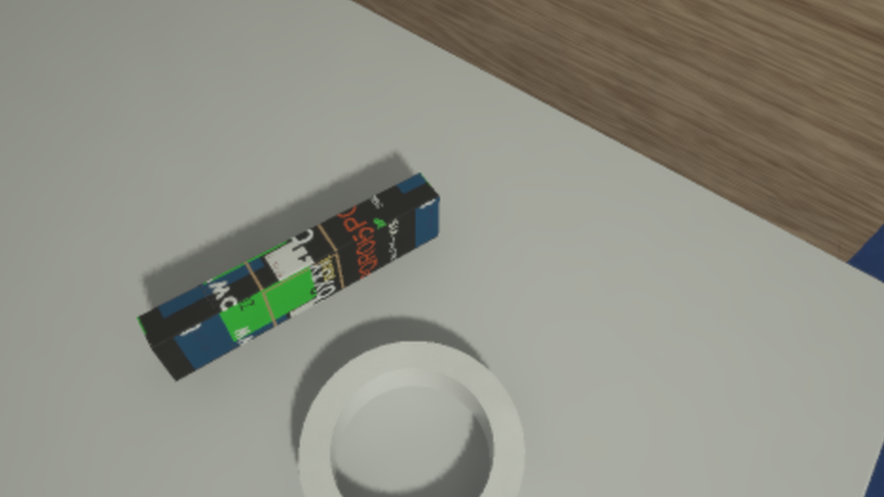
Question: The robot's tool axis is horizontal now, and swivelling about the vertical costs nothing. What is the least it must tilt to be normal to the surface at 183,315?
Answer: 89 degrees

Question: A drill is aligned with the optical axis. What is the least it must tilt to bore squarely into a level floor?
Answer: 32 degrees

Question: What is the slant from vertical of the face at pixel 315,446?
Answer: 90 degrees

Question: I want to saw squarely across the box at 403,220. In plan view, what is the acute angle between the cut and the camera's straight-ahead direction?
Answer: 34 degrees

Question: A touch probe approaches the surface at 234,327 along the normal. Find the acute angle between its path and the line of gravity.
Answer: 90 degrees

